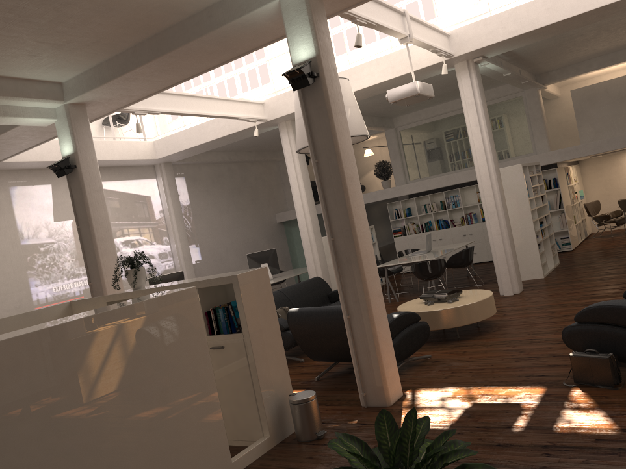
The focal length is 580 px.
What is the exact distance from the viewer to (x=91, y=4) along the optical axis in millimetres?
6766

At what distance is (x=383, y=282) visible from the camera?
1722 cm

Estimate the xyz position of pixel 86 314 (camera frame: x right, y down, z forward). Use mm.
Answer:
(-1927, 678, 4908)

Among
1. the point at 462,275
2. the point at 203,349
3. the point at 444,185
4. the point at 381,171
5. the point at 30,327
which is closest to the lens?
the point at 30,327

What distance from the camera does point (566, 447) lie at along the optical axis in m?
4.87

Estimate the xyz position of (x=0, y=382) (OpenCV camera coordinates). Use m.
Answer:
(-2.18, 1.03, 4.01)

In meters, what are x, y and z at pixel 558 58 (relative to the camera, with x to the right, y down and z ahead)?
(6.59, -4.71, 15.46)

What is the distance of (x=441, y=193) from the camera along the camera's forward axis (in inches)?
755

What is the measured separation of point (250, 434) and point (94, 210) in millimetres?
4944

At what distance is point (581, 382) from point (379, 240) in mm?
18978

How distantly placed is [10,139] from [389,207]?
12.4 m

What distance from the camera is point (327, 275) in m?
14.9

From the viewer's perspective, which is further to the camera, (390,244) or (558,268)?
(390,244)

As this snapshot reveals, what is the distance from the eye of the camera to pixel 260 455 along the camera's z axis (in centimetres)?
606

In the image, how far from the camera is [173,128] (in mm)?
17311

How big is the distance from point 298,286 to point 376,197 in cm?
822

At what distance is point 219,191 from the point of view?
1961 cm

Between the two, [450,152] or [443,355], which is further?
[450,152]

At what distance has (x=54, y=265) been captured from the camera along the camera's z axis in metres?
14.2

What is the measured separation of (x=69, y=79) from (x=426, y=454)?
26.7 feet

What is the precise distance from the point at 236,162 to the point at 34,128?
10214mm

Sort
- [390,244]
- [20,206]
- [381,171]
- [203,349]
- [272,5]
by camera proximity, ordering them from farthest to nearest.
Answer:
[390,244] → [381,171] → [20,206] → [272,5] → [203,349]

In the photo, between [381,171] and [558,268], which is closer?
[558,268]
